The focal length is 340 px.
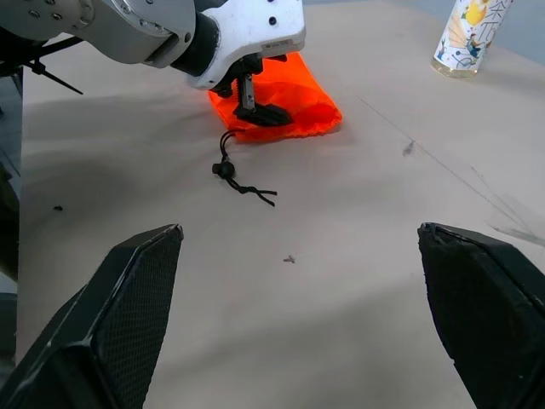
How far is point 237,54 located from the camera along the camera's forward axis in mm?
274

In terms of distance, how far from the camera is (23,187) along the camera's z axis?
0.940 feet

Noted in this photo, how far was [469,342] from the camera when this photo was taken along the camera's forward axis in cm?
7.2

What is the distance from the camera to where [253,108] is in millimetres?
317

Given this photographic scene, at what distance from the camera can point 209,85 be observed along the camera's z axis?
295 mm

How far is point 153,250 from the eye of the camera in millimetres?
80

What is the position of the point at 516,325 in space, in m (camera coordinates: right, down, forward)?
(0.045, 0.022, 0.060)

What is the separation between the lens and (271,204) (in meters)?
0.288

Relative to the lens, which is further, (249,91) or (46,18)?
(249,91)

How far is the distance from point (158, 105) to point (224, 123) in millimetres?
87

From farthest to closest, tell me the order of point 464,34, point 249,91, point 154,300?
point 464,34 > point 249,91 > point 154,300

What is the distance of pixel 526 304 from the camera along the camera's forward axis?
6.0 cm

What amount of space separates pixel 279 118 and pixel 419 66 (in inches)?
12.42

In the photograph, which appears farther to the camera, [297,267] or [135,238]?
[297,267]

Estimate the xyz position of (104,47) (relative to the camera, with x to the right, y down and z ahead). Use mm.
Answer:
(-112, -107, 229)

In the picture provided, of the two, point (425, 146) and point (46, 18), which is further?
point (425, 146)

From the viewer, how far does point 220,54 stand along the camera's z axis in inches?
10.77

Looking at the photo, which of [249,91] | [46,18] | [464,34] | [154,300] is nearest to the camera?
[154,300]

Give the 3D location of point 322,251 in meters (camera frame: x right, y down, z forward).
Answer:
(0.042, 0.037, 0.256)

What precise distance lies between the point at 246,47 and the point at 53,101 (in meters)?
0.250

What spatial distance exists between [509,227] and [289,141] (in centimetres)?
21.7

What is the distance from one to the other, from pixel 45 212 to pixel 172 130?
0.143 metres
